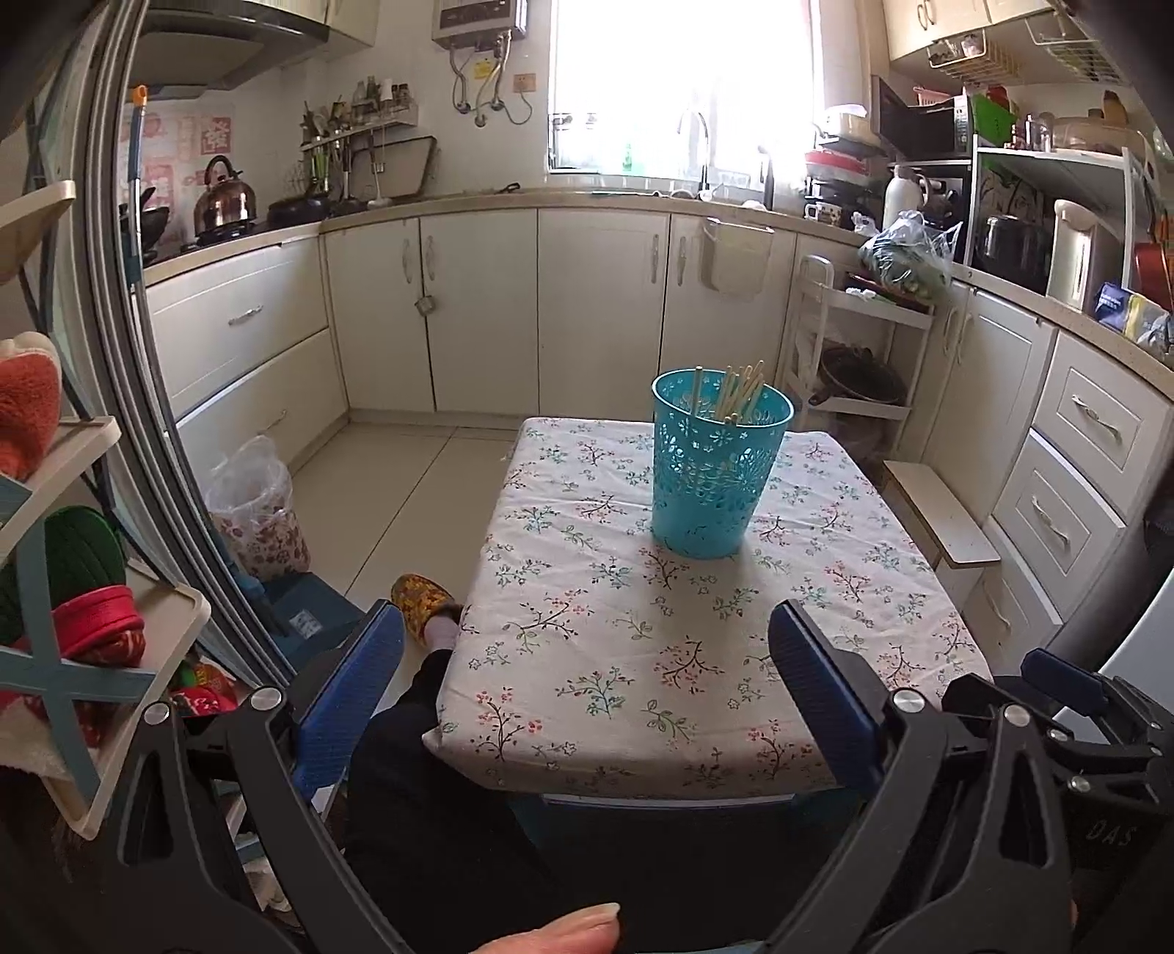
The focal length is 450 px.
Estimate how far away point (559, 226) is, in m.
1.12
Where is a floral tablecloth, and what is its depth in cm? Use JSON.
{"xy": [660, 646], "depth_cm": 34.8}
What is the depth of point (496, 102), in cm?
129.0
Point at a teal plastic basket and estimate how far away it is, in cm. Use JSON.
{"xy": [714, 477], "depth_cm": 37.9}
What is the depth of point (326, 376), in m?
1.35
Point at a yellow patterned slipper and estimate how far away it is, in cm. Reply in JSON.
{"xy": [419, 591], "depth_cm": 80.8}
